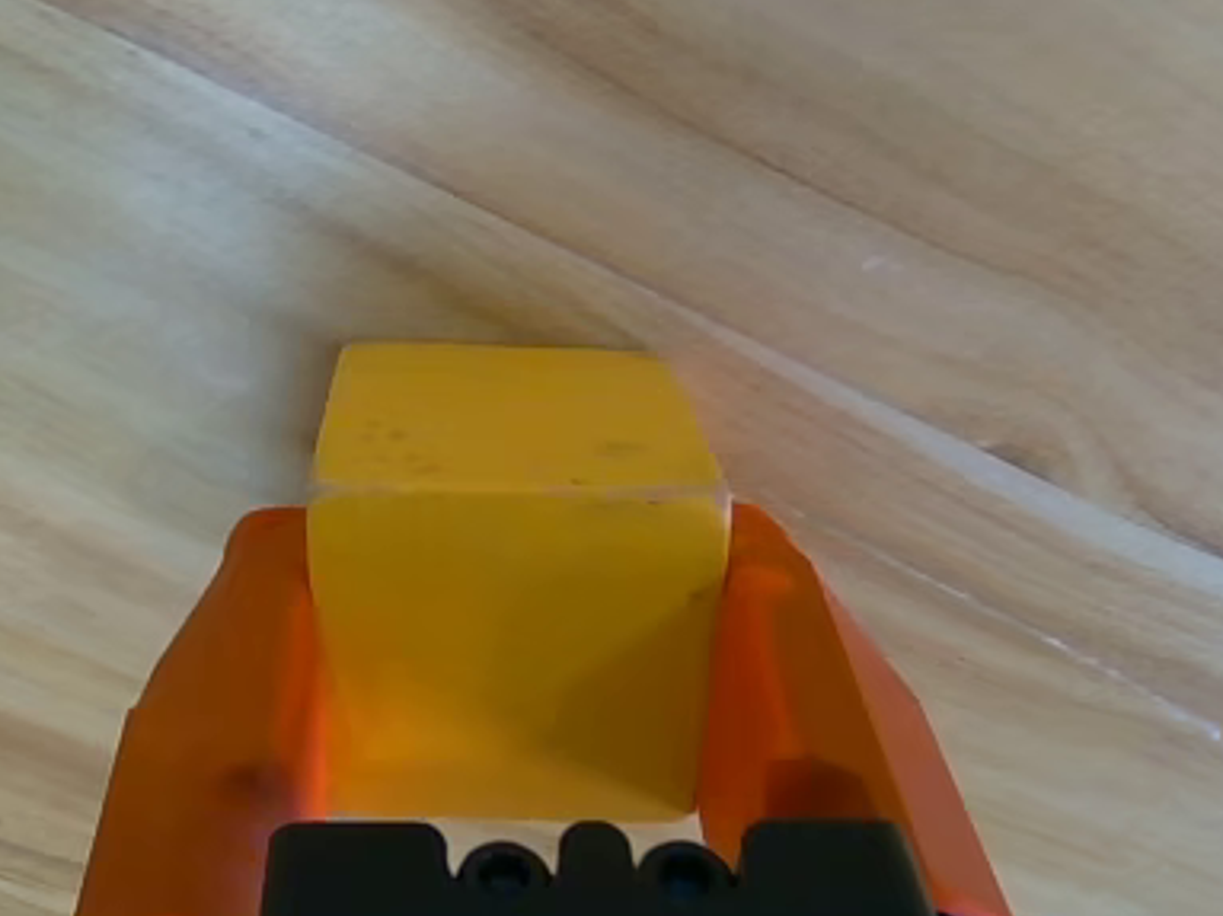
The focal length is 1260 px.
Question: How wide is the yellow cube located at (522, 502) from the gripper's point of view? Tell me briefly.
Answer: Around 4.0 centimeters across.

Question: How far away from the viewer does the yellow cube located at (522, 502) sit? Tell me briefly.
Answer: Around 11.8 centimeters.

